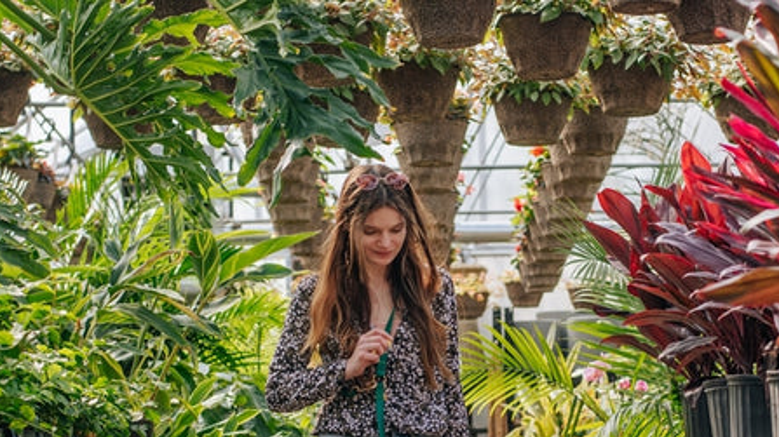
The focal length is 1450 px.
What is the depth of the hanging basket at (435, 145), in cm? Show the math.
Edge pixels: (395, 132), (466, 132)
Actual size ≈ 32.5 cm
Size in pixels = 466 - 395 = 71 px
Distance = focal length · actual size / size in pixels = 1450 · 32.5 / 71 = 663.7 cm
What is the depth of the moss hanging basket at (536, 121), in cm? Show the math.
Edge pixels: (493, 105), (569, 112)
Actual size ≈ 36.6 cm
Size in pixels = √((569 - 493)² + (112 - 105)²) = 76 px
Distance = focal length · actual size / size in pixels = 1450 · 36.6 / 76 = 698.3 cm
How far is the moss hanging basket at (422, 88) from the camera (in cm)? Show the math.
Edge pixels: (377, 79), (457, 79)
Actual size ≈ 34.8 cm
Size in pixels = 457 - 377 = 80 px
Distance = focal length · actual size / size in pixels = 1450 · 34.8 / 80 = 630.7 cm
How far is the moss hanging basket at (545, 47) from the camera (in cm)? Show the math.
Edge pixels: (500, 30), (592, 30)
Actual size ≈ 35.0 cm
Size in pixels = 592 - 500 = 92 px
Distance = focal length · actual size / size in pixels = 1450 · 35.0 / 92 = 551.6 cm
